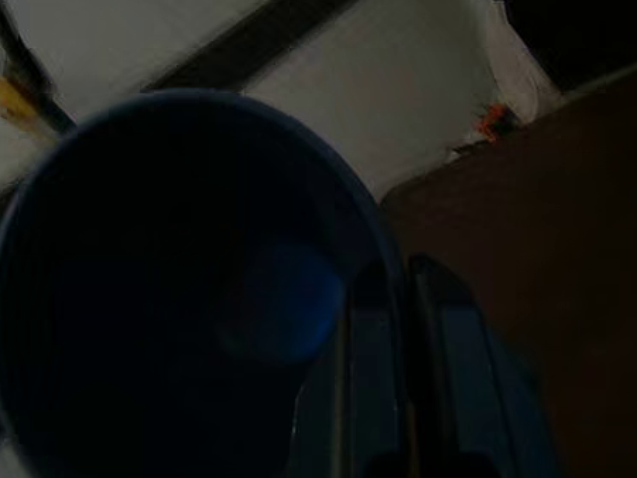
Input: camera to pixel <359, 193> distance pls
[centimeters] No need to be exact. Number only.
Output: 9
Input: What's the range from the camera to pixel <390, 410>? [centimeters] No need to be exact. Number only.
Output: 6
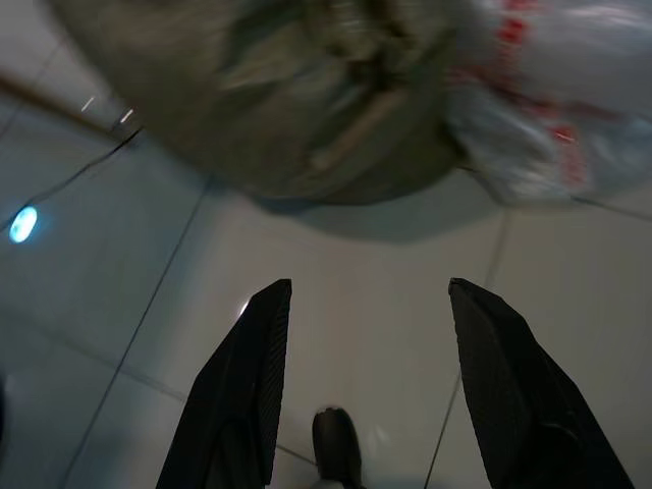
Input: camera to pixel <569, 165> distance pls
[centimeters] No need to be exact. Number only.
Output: 72
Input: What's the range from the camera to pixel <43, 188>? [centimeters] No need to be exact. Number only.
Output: 92
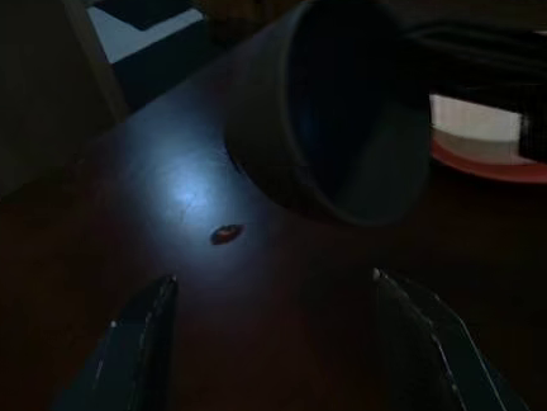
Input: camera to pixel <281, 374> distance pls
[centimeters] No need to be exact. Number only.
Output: 31
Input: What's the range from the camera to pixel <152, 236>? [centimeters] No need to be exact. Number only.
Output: 42
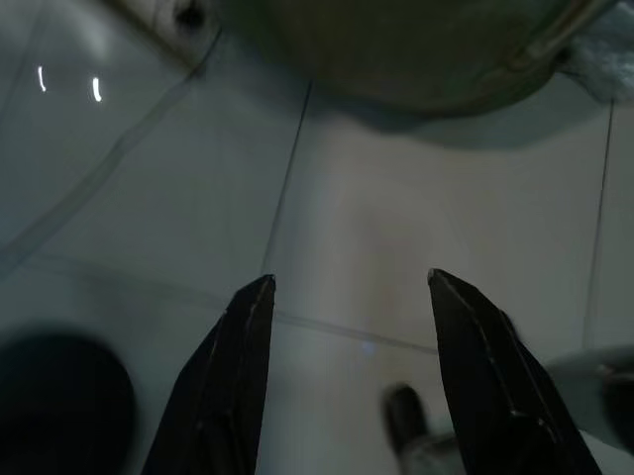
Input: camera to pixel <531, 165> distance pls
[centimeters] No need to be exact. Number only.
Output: 81
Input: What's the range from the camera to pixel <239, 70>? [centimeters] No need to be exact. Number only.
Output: 80
